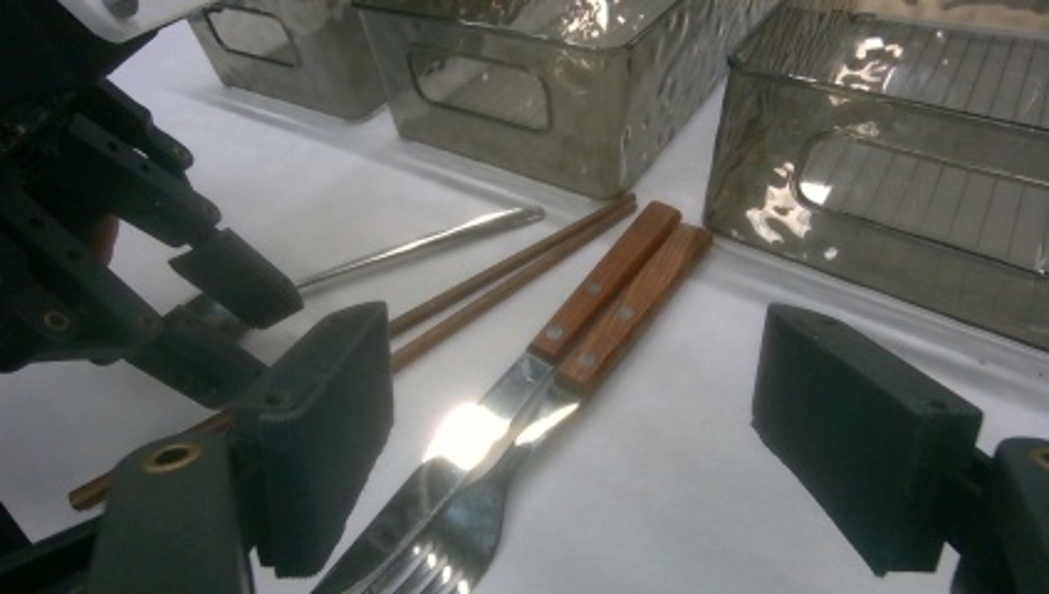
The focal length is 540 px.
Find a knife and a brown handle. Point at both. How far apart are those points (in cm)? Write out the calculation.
Knife: at (416, 501), depth ≈ 17.2 cm
Brown handle: at (587, 365), depth ≈ 18.8 cm
Gap in the image plane ≈ 7.0 cm
Depth gap = 18.8 - 17.2 = 1.6 cm
Total distance = √(gap in the image plane² + depth gap²) = √(7.0² + 1.6²) = 7.2 cm
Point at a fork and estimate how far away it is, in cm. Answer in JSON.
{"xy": [439, 565], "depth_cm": 15.8}
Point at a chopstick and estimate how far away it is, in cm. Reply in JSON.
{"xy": [540, 256], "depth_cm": 24.3}
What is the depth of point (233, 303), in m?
0.205
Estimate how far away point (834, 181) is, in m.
0.244
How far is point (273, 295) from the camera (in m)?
0.204
